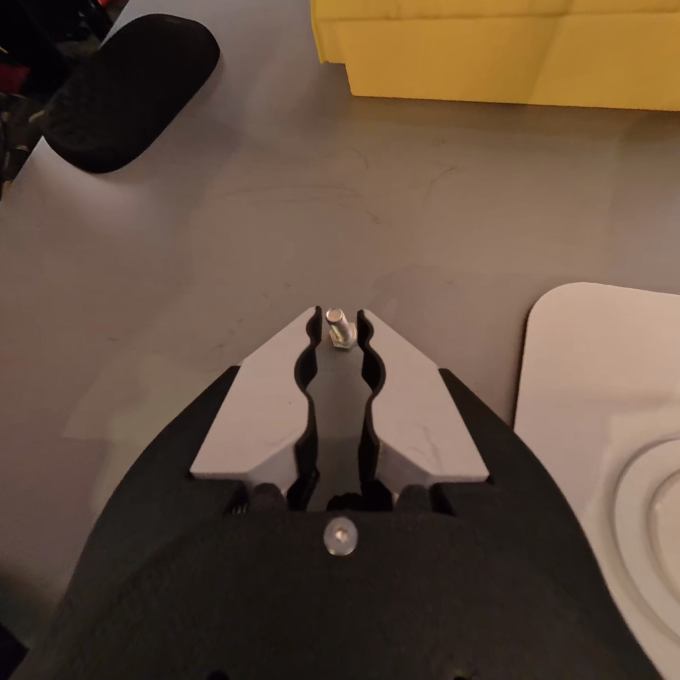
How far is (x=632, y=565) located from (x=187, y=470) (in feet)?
0.591

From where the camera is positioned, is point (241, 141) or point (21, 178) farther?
point (21, 178)

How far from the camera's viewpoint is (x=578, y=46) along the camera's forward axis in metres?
0.164

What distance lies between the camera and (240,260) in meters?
0.212

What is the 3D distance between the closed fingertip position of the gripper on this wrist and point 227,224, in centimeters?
13.7

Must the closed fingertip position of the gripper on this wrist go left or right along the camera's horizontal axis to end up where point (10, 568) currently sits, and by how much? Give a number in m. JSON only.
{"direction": "left", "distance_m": 0.203}

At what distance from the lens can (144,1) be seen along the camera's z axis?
0.340m

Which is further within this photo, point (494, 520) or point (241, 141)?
point (241, 141)

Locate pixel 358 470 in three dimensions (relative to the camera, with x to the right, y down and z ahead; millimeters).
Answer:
(10, 72, 157)

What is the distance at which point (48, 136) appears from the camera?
0.267 meters

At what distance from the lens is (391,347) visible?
0.105m

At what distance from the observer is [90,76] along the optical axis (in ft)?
0.920

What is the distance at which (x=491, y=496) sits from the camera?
6.0 cm

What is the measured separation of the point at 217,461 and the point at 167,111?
0.341 metres

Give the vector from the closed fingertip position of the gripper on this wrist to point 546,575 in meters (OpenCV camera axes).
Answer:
(0.035, 0.054, -0.104)

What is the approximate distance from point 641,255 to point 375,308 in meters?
0.153

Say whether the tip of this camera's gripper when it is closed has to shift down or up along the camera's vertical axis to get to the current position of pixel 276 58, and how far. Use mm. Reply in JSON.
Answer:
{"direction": "up", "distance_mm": 253}

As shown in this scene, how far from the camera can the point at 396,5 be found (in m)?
0.171

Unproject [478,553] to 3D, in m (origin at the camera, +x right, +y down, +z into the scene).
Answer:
(0.023, 0.036, 0.048)

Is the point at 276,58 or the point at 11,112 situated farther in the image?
the point at 11,112

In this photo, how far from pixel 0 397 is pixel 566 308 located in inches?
15.27

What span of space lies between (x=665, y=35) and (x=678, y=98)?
44mm

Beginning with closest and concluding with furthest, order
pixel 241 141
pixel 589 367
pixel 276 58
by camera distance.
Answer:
pixel 589 367 → pixel 241 141 → pixel 276 58

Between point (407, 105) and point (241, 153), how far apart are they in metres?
0.141

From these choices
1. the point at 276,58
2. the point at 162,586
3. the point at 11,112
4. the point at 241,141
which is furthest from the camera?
the point at 11,112

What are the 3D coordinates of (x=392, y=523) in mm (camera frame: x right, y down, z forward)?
(10, 33, 51)

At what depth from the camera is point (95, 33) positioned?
61.0cm
